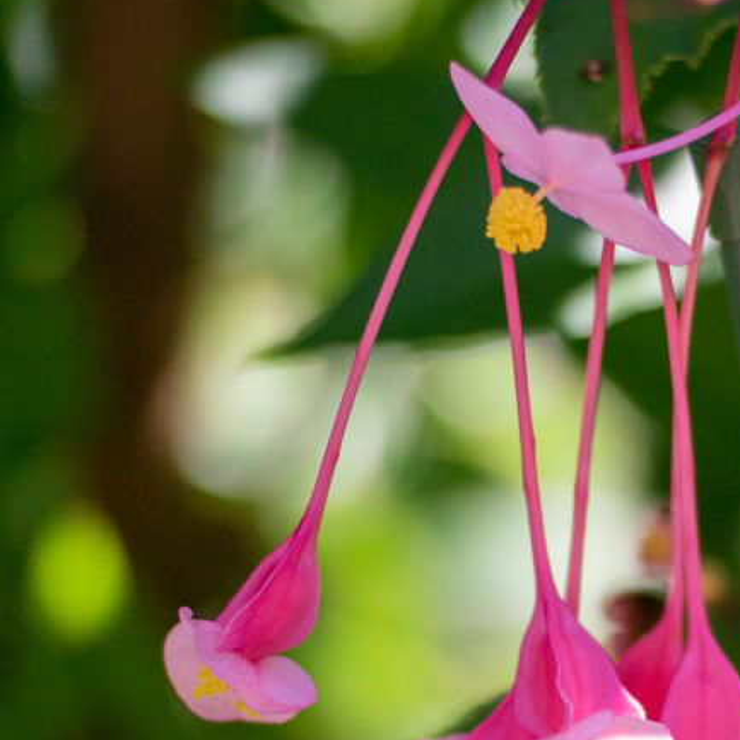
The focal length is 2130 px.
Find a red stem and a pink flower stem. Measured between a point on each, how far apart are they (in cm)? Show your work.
Red stem: at (522, 393), depth: about 19.5 cm
Pink flower stem: at (672, 317), depth: about 19.5 cm
Offset across the image: about 1.5 cm
Depth offset = 19.5 - 19.5 = 0.0 cm
Distance = sqrt(offset across the image^2 + depth offset^2) = sqrt(1.5^2 + 0.0^2) = 1.5 cm
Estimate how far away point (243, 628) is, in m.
0.203
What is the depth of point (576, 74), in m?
0.222
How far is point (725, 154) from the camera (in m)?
0.199
